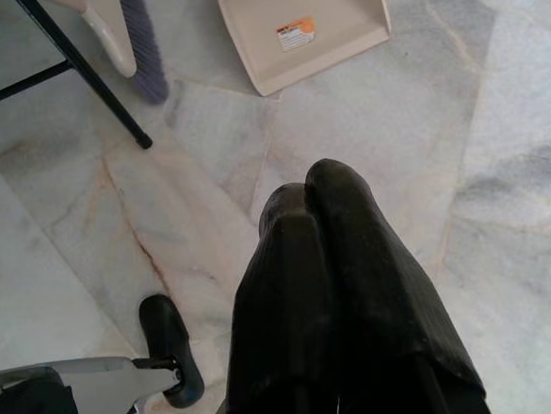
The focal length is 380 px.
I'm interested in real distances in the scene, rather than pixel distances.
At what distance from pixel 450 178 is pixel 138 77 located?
0.564 metres

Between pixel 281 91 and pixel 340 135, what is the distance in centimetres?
13.5

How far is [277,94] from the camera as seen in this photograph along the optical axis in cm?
69.1

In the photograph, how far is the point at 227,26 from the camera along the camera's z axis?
2.123 ft

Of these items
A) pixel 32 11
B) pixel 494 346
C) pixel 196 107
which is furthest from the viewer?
pixel 196 107

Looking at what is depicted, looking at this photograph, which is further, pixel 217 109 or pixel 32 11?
pixel 217 109

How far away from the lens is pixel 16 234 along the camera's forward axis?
745 millimetres

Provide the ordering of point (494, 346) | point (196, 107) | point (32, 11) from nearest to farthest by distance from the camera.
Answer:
point (32, 11) < point (494, 346) < point (196, 107)

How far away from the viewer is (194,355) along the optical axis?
673 mm

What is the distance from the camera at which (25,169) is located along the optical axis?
0.752 metres

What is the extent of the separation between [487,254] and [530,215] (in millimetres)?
95

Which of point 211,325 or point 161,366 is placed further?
point 211,325

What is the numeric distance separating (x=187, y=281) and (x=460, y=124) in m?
0.549

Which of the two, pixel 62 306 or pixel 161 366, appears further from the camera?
pixel 62 306

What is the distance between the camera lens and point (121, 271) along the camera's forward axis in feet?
2.310

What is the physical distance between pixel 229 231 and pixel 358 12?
1.493ft

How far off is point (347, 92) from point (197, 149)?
0.954 feet

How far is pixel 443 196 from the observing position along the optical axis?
2.114 feet

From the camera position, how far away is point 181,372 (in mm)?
631

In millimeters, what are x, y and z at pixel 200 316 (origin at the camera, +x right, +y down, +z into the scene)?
(-132, 192, 676)

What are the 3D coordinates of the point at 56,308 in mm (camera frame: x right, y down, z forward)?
(-412, 191, 720)

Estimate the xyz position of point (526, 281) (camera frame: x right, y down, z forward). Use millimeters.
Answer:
(410, 121, 618)

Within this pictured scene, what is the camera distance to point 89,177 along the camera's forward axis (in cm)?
72.9
